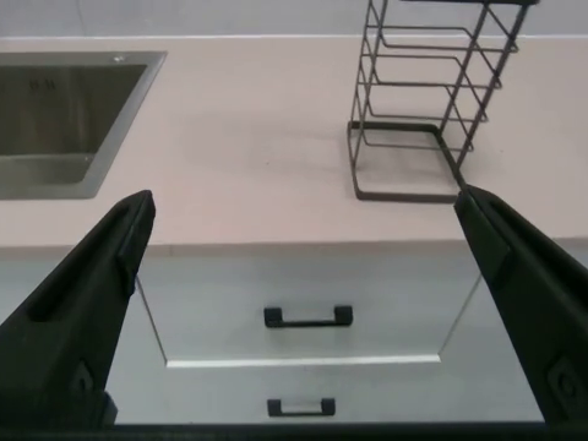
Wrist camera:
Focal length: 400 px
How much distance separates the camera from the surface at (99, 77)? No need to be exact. Roughly 671 millimeters from the viewpoint.
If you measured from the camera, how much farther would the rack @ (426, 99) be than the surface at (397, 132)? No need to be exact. 90 millimeters, approximately.
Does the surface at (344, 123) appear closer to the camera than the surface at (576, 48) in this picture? yes
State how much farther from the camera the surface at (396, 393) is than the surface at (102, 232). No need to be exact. 505 millimeters behind.
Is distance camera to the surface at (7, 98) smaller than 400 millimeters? no
